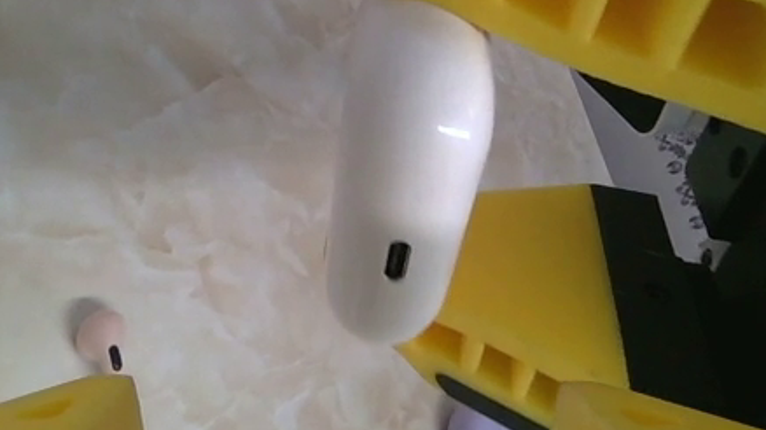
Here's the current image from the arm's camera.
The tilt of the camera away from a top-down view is 56 deg.
